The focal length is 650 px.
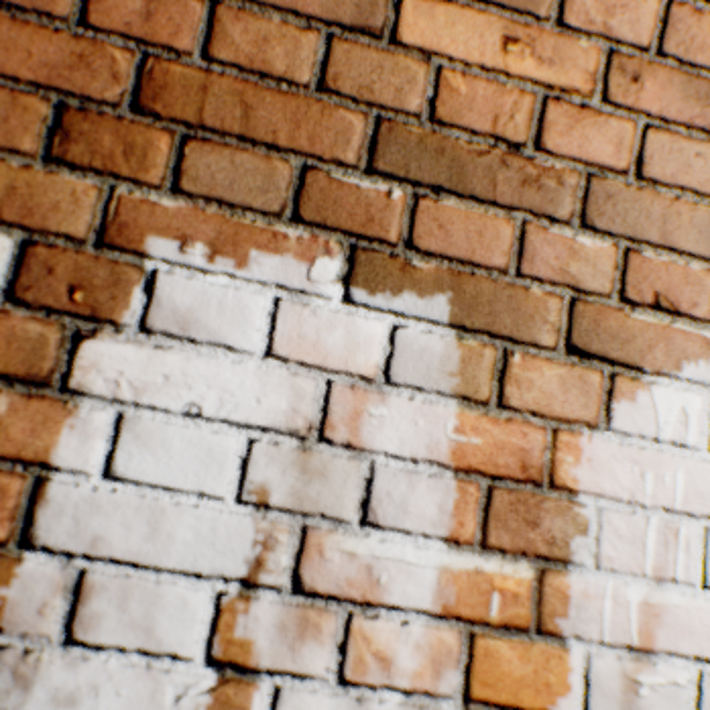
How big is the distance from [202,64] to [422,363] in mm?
484

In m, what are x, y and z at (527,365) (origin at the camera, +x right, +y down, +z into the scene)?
(0.23, 0.02, 0.89)

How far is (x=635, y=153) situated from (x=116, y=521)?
871 millimetres

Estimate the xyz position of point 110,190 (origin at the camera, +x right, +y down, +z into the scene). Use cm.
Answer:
(-31, -20, 83)

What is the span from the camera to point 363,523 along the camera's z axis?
0.78m

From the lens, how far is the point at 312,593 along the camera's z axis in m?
0.74

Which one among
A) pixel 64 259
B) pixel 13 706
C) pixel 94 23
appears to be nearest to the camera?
pixel 13 706

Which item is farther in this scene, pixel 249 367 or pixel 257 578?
pixel 249 367

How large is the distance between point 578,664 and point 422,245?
22.7 inches

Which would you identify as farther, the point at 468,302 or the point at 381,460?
the point at 468,302

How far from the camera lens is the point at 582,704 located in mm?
770

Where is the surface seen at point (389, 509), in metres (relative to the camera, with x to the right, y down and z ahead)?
(0.04, 0.20, 0.79)

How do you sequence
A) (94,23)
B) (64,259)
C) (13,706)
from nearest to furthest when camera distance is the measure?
(13,706) < (64,259) < (94,23)

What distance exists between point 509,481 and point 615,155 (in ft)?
1.64

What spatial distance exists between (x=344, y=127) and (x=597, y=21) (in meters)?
0.41

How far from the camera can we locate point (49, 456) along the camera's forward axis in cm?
73

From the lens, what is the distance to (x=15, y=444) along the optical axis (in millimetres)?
726

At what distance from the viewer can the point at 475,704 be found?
0.74 m

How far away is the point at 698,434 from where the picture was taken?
0.92 m

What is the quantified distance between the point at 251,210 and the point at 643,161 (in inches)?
22.5

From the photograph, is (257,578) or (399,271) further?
(399,271)

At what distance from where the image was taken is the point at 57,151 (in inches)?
32.8

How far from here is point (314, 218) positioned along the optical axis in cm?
88
